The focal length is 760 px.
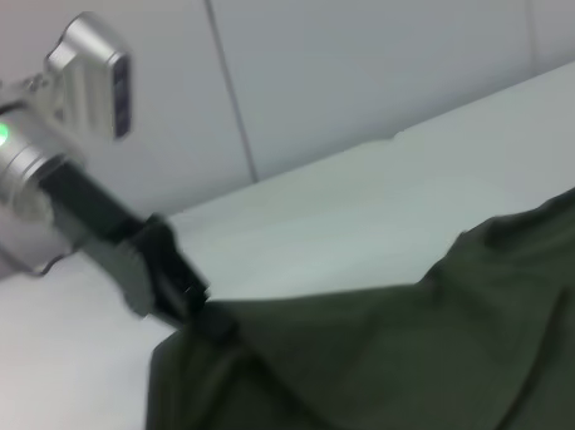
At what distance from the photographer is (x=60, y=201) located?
0.44m

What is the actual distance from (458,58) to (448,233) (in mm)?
374

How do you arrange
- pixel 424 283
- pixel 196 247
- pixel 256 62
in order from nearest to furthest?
pixel 424 283 < pixel 196 247 < pixel 256 62

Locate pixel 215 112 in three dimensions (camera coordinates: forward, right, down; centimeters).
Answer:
(83.6, -7.9, -11.2)

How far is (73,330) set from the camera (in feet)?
2.07

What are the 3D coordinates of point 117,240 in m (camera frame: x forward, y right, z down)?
(0.445, -0.099, 0.015)

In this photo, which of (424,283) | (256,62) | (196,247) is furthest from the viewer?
(256,62)

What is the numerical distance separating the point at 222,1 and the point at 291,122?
153mm

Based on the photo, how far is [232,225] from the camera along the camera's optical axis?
0.75 m

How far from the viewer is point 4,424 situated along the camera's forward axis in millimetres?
527

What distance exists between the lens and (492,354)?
1.443 feet

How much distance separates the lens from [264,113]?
85.5 cm

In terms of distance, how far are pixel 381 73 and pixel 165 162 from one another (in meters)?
0.27

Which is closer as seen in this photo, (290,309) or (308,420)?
(308,420)

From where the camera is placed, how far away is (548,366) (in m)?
0.42

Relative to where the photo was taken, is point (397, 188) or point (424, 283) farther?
point (397, 188)

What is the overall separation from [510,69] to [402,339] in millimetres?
571

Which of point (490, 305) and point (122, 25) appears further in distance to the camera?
point (122, 25)

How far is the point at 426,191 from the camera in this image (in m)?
0.70

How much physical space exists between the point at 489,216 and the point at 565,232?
7.8cm

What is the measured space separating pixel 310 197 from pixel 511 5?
14.49 inches

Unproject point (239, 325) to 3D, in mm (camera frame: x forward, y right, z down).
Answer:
(512, -33, 75)

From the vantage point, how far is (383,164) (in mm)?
791
